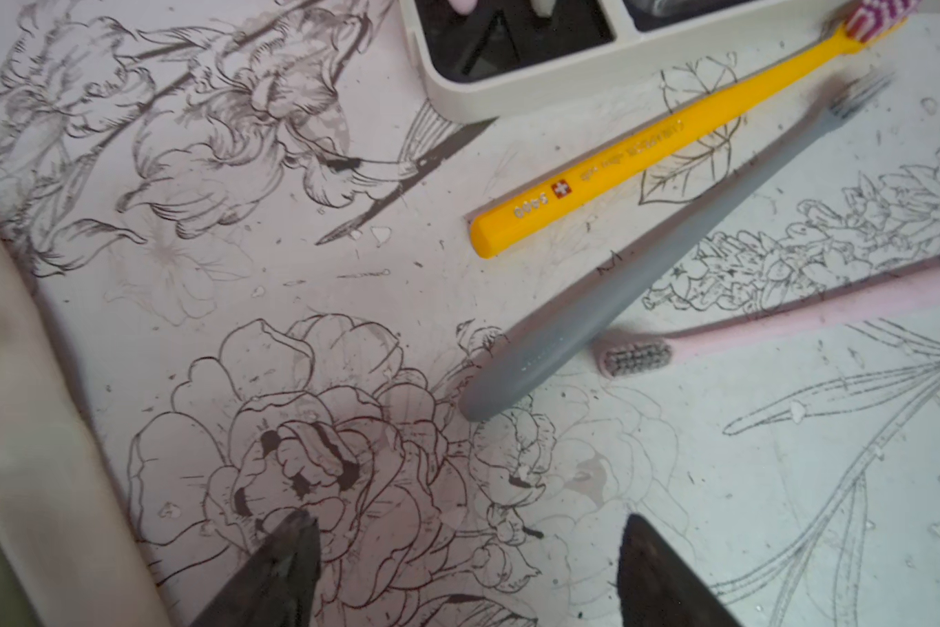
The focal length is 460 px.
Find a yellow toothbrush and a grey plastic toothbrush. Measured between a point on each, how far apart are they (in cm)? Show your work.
Yellow toothbrush: pixel (580, 183), depth ≈ 16.1 cm
Grey plastic toothbrush: pixel (534, 355), depth ≈ 14.8 cm
Offset in the image plane ≈ 5.7 cm
Depth offset = 16.1 - 14.8 = 1.3 cm
Total distance = √(offset in the image plane² + depth offset²) = √(5.7² + 1.3²) = 5.8 cm
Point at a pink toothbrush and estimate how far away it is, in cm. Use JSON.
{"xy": [905, 289], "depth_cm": 15.4}
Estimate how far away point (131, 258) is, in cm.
17.2
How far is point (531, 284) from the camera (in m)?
0.162
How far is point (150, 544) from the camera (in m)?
0.147
